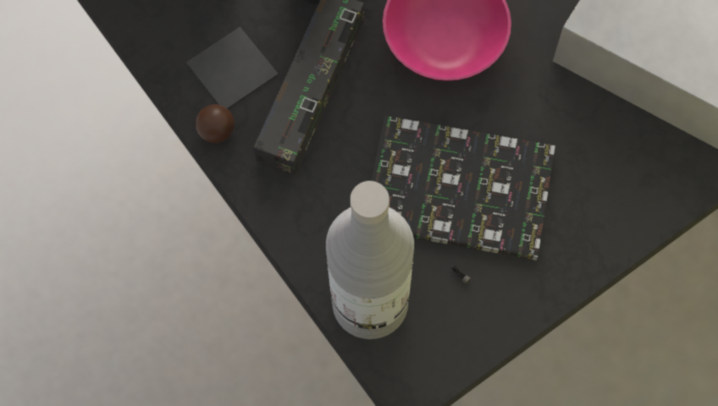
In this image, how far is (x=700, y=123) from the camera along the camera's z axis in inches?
50.65

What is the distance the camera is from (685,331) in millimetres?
1868

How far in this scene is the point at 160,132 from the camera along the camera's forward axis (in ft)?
6.51

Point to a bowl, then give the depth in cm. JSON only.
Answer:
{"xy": [447, 35], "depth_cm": 135.6}

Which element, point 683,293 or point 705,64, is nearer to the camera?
point 705,64

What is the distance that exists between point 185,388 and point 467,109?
734mm

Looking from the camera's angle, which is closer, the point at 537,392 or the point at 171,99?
the point at 171,99

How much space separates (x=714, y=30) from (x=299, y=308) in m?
0.83

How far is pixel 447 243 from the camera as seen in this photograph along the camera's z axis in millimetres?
1278

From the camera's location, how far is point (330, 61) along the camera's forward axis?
1307 millimetres

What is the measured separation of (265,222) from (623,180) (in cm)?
37.1

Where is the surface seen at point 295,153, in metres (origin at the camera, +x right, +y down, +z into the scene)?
(-0.064, -0.050, 1.273)

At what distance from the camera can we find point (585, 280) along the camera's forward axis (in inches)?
49.85

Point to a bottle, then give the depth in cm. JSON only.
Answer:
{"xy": [370, 264], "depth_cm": 105.1}

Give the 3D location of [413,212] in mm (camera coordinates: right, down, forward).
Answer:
(55, 10, 1280)

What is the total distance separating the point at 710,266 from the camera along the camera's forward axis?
1.90 m

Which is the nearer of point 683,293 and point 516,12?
point 516,12

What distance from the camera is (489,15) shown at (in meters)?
1.35

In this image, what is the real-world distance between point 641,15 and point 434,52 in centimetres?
21.9
